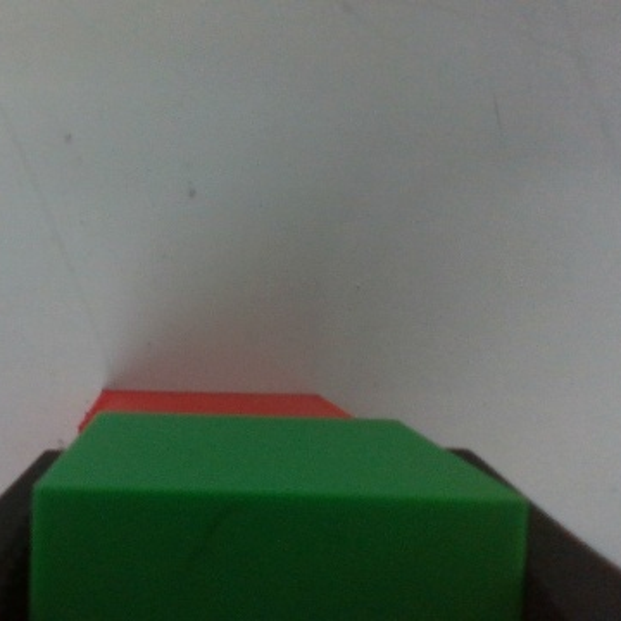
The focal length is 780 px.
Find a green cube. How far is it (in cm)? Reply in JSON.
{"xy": [214, 518], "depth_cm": 8.2}
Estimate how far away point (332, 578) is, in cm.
8.2
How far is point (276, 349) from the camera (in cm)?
17.5
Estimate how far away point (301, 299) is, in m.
0.17
